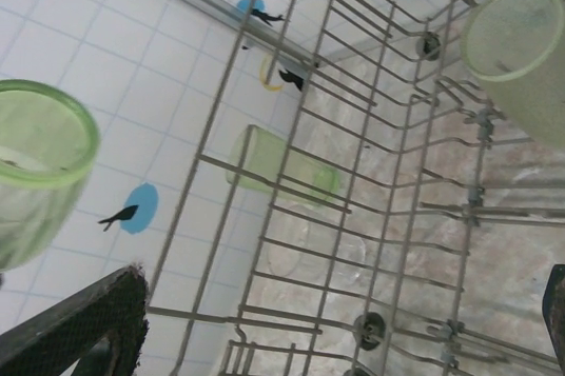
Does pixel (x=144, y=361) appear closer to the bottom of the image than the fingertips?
Yes.
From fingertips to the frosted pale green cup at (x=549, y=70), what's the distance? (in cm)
It measures 17.8 cm.
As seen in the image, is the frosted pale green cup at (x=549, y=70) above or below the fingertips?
The frosted pale green cup at (x=549, y=70) appears above the fingertips in the image.
